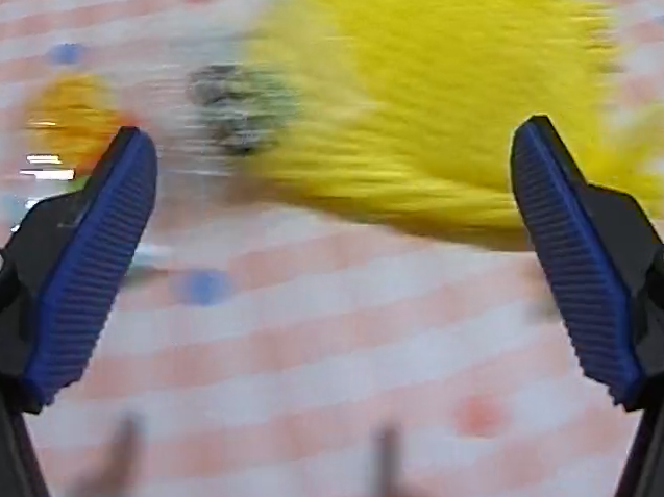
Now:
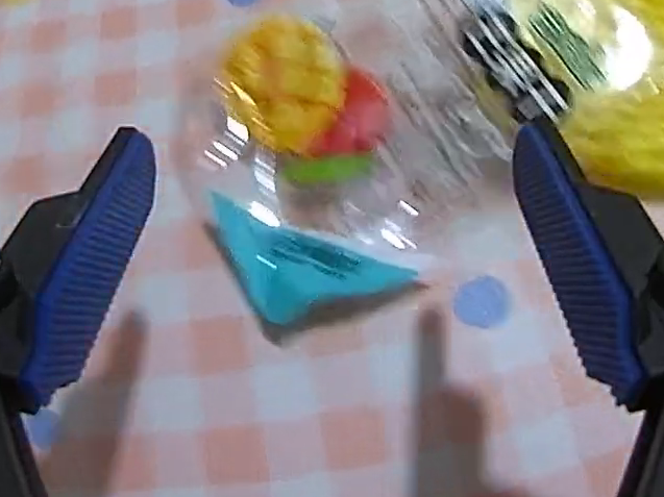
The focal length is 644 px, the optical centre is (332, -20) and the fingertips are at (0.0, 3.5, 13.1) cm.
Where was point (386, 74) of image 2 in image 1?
[146, 116]
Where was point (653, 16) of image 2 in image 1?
[357, 68]
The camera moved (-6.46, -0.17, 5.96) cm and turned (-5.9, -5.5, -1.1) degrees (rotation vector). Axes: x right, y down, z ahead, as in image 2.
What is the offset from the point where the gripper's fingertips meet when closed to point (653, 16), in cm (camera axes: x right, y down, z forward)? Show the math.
In image 1: (357, 68)
Lens distortion: too large to triangulate
Depth by eye ≈ 17.8 cm
Right of the camera ≈ 9.7 cm
Down from the camera ≈ 1.1 cm
From the fingertips = (right, down, depth) - fingertips = (9.7, 1.1, 17.8) - (0.0, 3.5, 13.1) = (9.7, -2.4, 4.7) cm
Would the fingertips close on that exact spot? no
